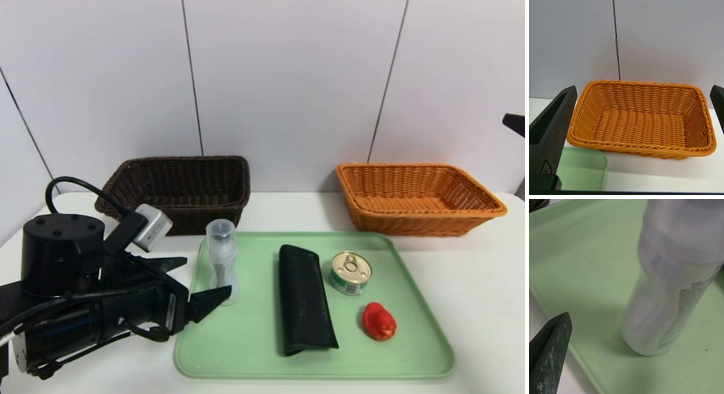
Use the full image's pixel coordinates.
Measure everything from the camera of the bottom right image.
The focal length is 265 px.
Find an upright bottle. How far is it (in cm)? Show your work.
Location: (673, 284)
Edge pixels: (640, 232), (717, 274)
Span in pixels = sqrt((717 - 640)^2 + (274 - 232)^2) = 88 px
Real span: about 3.6 cm
Depth = focal length * real span / span in pixels = 265 * 3.6 / 88 = 10.8 cm
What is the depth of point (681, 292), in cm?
11.9
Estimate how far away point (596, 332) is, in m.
0.204
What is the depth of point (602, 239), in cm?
24.1
